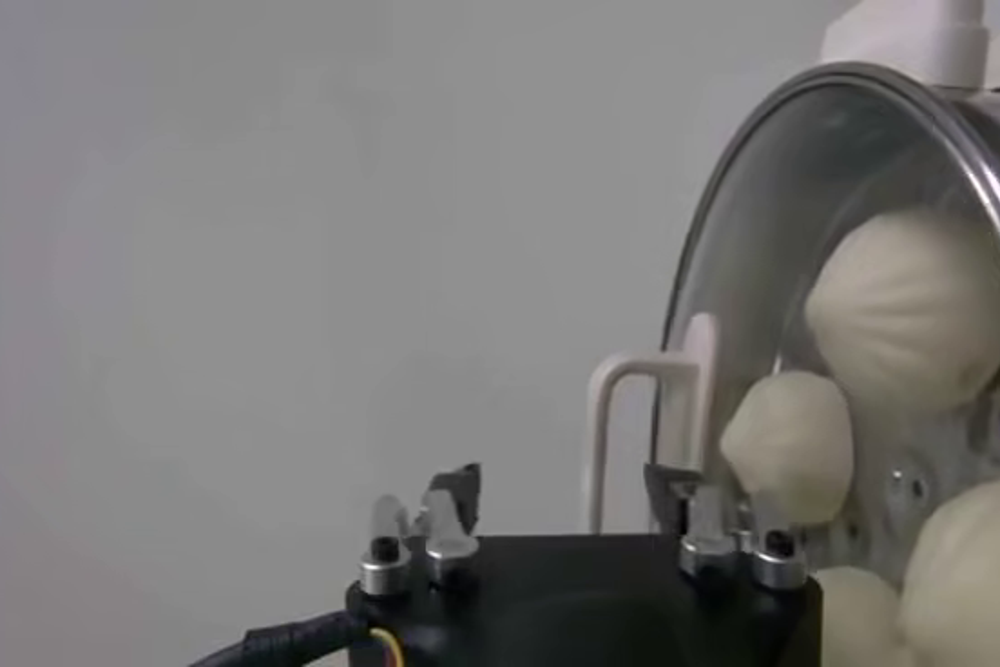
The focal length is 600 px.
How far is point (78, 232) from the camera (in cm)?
55.4
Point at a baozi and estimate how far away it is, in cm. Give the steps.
Position in the image: (787, 441)
Edges: (721, 447), (852, 447)
Size in pixels = 852 − 721 = 131 px
Physical size ≈ 6.2 cm
Depth = focal length × physical size ÷ size in pixels = 600 × 6.2 ÷ 131 = 28.4 cm
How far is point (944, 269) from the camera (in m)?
0.196
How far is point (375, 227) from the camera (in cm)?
55.7
